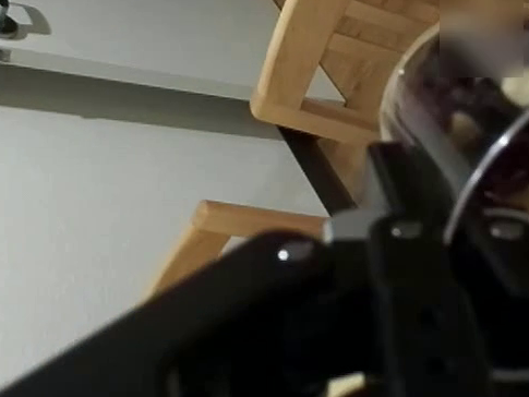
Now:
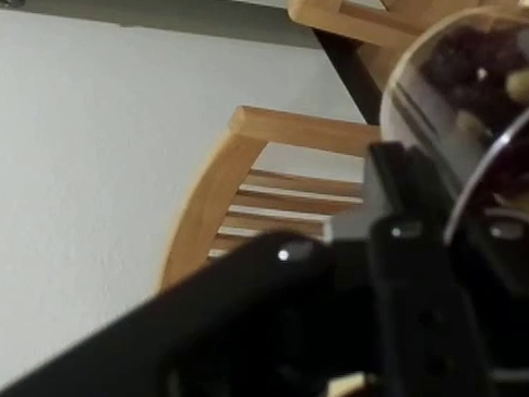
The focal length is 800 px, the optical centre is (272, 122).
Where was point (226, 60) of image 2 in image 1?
[188, 152]
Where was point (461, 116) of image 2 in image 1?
moved
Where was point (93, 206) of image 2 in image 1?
[52, 302]
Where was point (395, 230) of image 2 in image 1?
on the gripper
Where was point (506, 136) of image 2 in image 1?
moved
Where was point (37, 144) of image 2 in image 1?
out of view
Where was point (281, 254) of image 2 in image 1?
on the gripper
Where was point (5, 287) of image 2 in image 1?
out of view
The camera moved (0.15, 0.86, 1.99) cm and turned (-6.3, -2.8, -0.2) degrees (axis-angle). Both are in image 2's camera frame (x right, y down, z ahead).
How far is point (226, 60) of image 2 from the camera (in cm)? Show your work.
In image 1: (188, 152)
Lens distortion: small
Corrected for the turn = (188, 152) rotated by (6.3, 2.8, 0.2) degrees = (227, 64)
Shift in y = 64 - 60 = 4 px, too small to triangulate
Depth by eye ≈ 203.3 cm
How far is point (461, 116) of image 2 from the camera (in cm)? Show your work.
In image 1: it moved, so can't triangulate
Depth by eye ≈ 16.2 cm
